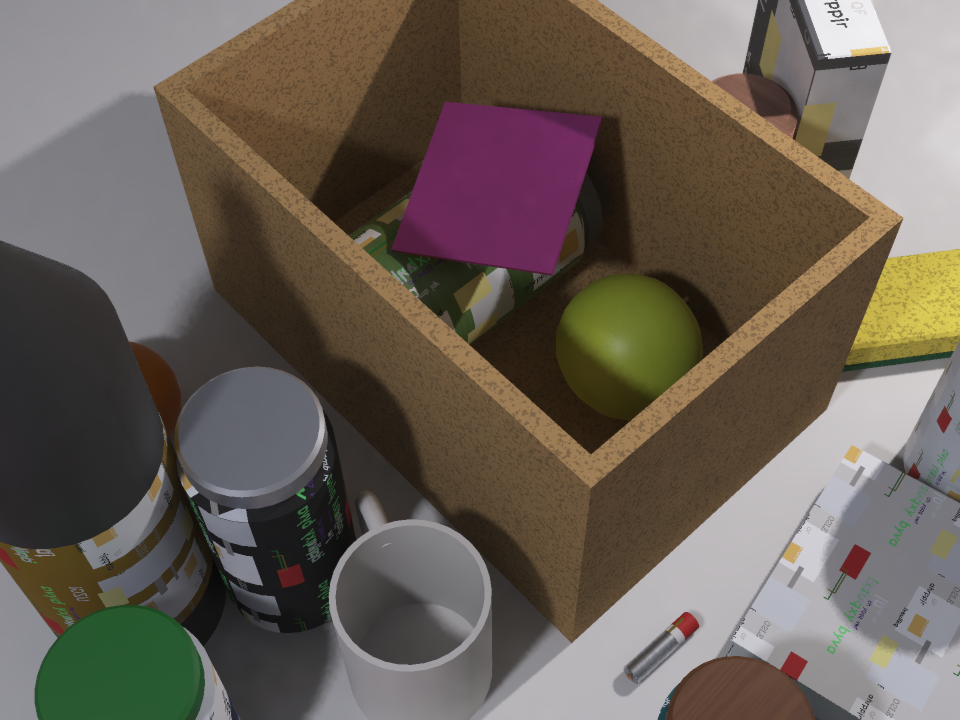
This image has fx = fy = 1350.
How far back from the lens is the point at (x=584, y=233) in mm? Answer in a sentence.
It's roughly 759 mm from the lens.
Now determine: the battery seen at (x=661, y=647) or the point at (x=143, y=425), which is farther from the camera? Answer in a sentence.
The battery seen at (x=661, y=647) is the farther one.
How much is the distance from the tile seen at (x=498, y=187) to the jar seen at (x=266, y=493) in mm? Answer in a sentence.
It's about 219 mm.
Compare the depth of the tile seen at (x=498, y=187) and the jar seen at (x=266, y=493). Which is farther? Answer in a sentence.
I'd go with the tile.
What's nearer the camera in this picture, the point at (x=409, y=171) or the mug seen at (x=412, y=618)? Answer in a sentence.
It's the mug seen at (x=412, y=618).
